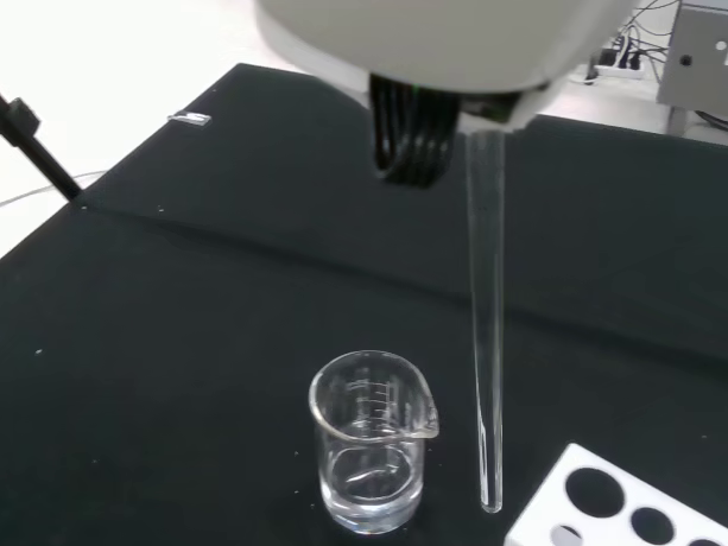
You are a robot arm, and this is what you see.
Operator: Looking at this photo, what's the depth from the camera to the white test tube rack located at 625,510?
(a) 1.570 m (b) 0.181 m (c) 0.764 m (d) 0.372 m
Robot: d
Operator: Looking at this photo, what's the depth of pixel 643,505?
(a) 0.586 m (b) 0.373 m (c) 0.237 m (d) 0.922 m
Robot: b
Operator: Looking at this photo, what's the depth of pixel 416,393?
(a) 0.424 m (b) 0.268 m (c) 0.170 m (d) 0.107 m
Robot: a
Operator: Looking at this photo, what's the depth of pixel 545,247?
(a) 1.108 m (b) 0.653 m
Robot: b
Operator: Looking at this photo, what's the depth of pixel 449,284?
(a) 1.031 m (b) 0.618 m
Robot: b
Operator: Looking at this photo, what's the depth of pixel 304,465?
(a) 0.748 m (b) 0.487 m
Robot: b
